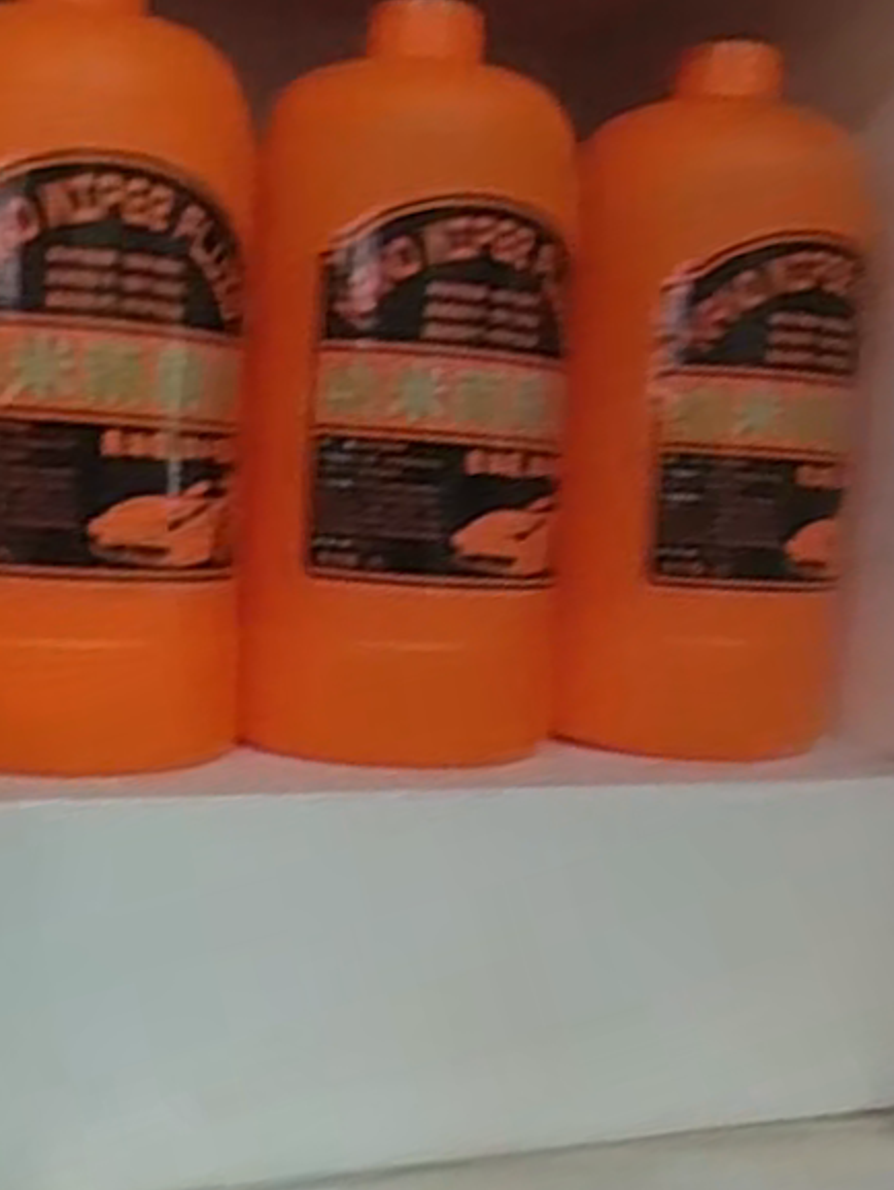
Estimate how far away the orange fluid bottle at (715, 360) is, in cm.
54.6
